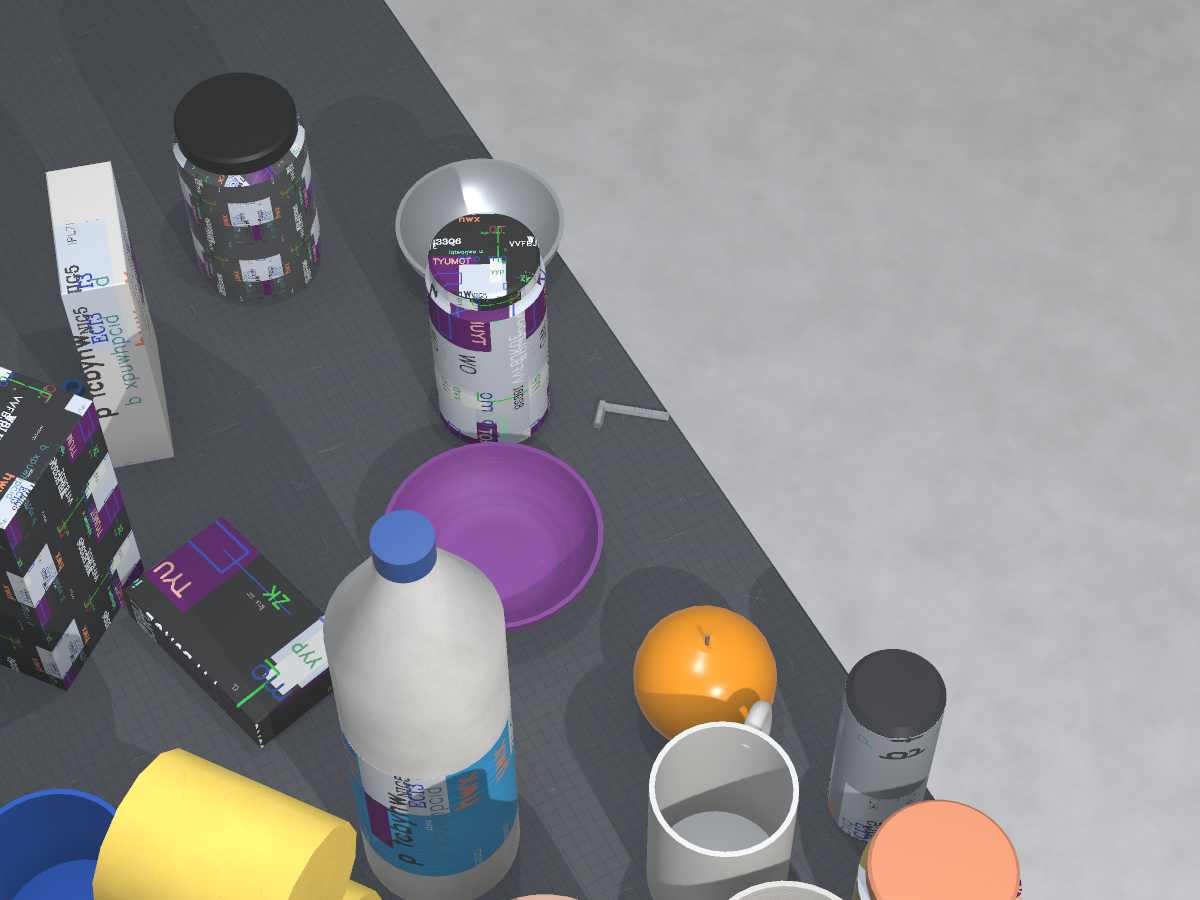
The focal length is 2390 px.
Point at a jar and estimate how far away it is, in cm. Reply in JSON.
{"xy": [247, 186], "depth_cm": 146.6}
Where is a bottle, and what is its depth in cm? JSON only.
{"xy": [425, 714], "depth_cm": 114.1}
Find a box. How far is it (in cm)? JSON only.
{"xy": [109, 313], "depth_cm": 137.0}
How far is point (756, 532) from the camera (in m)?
2.343
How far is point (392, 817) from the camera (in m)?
1.240
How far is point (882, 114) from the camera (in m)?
2.656
